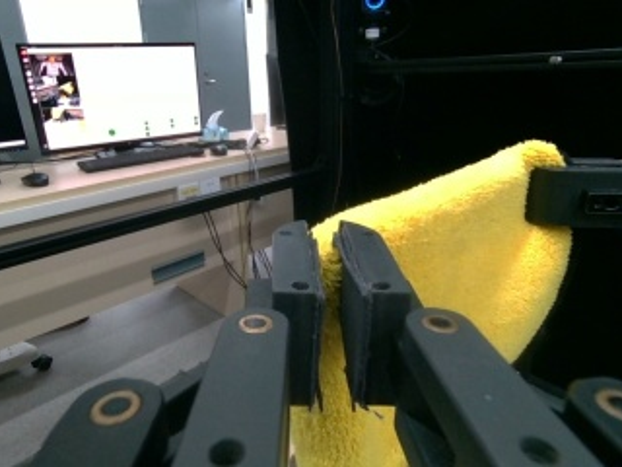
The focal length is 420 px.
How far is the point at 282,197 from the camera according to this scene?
175.1cm

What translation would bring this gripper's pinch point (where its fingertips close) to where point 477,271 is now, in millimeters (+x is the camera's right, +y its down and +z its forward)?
(63, 7, 54)

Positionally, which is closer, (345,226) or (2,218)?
(345,226)

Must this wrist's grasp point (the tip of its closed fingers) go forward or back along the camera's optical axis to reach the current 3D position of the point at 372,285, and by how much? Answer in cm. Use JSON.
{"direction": "back", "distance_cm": 3.3}

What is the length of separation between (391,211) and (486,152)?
1.24 metres

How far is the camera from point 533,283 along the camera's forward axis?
0.590 feet

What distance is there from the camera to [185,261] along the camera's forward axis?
1517mm

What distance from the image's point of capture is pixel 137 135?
62.40 inches

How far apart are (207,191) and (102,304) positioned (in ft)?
1.68

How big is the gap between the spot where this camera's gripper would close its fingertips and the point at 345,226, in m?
0.01

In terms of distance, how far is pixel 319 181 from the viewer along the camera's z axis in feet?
4.76

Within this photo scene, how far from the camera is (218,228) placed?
1583 millimetres

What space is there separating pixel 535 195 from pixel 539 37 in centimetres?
111.4

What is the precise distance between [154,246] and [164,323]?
0.56 metres

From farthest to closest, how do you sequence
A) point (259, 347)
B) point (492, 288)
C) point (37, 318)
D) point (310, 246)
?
1. point (37, 318)
2. point (492, 288)
3. point (310, 246)
4. point (259, 347)

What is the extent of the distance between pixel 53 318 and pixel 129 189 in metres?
0.45

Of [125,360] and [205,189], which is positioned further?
[125,360]

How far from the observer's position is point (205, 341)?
1.72 meters

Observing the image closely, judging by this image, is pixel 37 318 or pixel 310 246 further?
pixel 37 318

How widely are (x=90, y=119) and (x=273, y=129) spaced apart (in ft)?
2.78

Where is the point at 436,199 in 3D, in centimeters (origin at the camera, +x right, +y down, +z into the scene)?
(4.3, -1.2, 15.0)

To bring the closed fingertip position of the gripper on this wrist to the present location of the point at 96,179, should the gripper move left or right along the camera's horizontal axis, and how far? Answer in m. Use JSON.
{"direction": "left", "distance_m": 0.666}

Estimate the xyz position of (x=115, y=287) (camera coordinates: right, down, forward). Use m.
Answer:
(-0.646, 0.177, 1.348)

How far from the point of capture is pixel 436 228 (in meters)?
0.14

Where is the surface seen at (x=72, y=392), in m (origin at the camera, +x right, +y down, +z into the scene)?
(-0.845, 0.563, 1.430)

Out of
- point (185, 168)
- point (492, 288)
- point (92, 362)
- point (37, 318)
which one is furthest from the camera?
point (92, 362)

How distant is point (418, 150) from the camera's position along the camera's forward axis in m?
1.41
